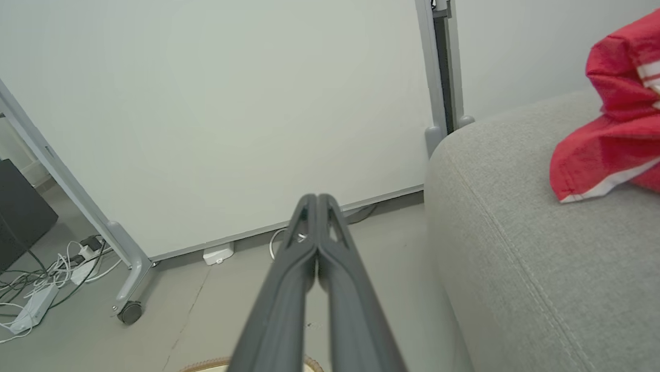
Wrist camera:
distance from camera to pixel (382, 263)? 74.1 cm
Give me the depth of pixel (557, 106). 40.4 cm
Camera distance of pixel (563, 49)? 65.1 cm
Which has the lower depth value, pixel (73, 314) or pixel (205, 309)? pixel (205, 309)
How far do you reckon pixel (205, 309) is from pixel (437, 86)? 82.2 cm
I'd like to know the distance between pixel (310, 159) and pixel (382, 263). 31.9 cm
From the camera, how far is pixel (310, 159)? 77.5 cm
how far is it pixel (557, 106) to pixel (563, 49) 37.5 cm
